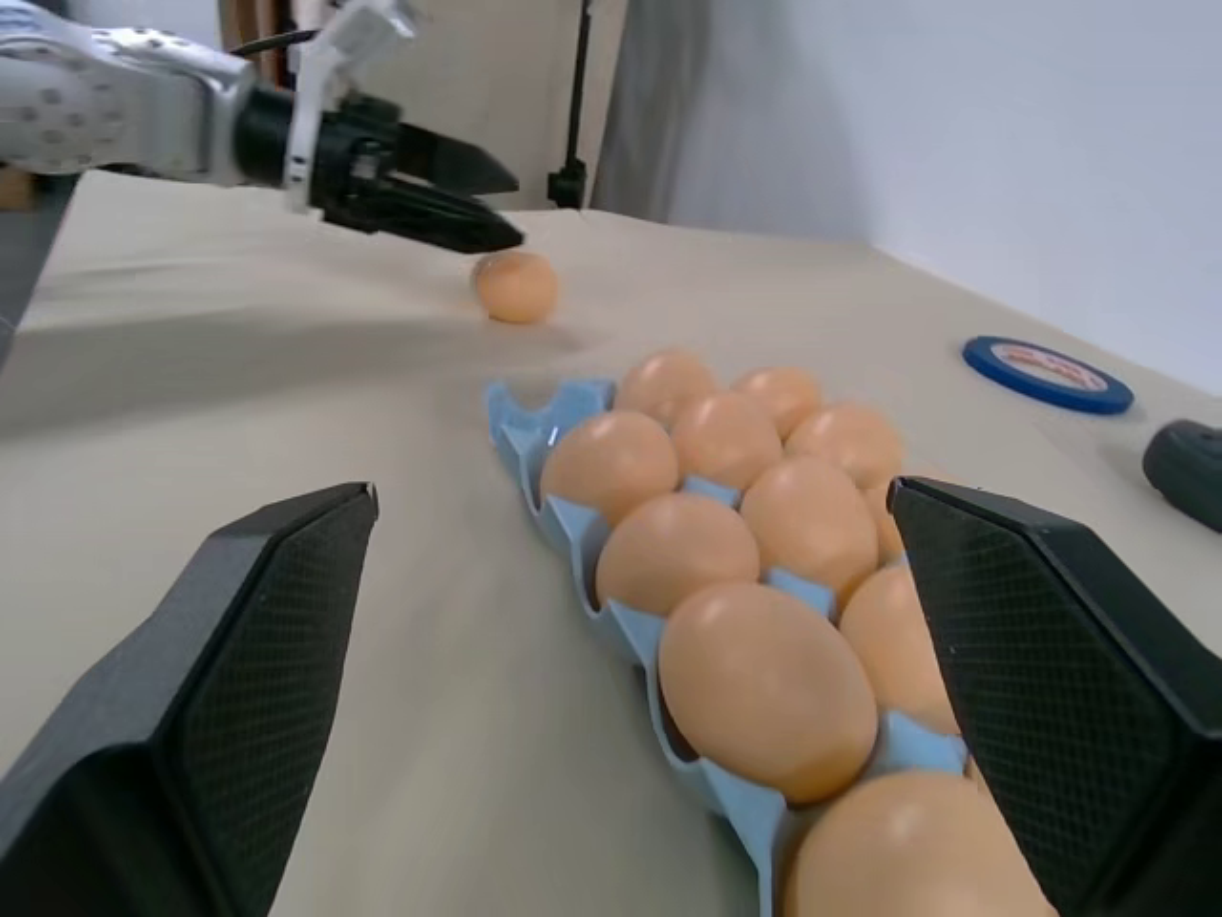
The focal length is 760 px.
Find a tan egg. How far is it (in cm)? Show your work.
Position in the image: (766, 688)
Endpoints: (664, 632), (873, 743)
Size in the image = sqrt((873 - 664)**2 + (743 - 632)**2) = 237 px
True size ~ 4.9 cm
Depth = focal length * true size / size in the image = 760 * 4.9 / 237 = 15.7 cm
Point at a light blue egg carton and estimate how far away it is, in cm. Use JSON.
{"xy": [524, 434], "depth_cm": 26.7}
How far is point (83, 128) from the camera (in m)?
0.312
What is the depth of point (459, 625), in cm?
21.6
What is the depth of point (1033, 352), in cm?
54.2
